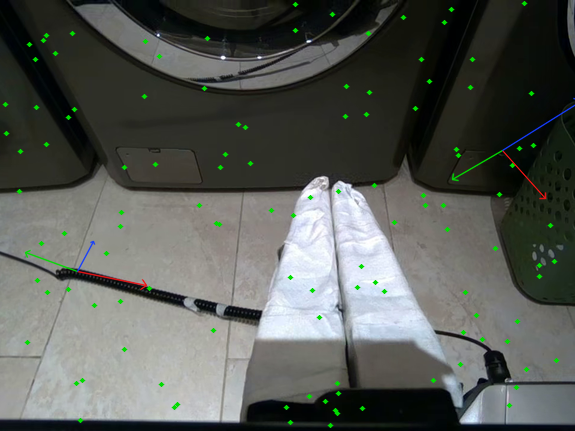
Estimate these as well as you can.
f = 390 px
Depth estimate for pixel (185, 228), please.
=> 33.8 inches
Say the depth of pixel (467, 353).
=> 27.9 inches
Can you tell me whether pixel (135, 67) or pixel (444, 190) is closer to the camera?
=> Pixel (135, 67)
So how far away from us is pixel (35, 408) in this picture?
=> 26.4 inches
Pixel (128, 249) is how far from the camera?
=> 32.7 inches
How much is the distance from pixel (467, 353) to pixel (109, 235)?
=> 29.5 inches
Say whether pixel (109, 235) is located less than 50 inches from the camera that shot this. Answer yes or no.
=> Yes
